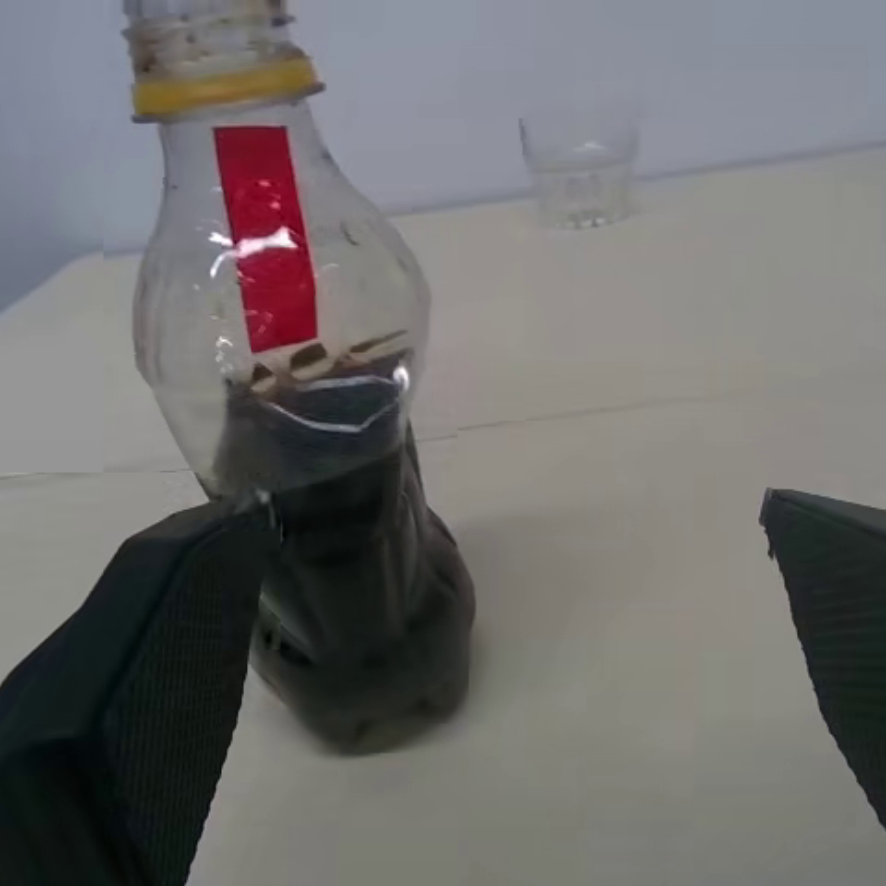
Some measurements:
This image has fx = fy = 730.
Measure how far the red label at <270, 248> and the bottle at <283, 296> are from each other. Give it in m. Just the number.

0.008

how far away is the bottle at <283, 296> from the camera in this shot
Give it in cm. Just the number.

11.9

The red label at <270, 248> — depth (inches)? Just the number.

4.7

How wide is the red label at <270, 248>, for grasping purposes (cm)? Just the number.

1.2

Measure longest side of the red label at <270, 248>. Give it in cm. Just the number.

3.5

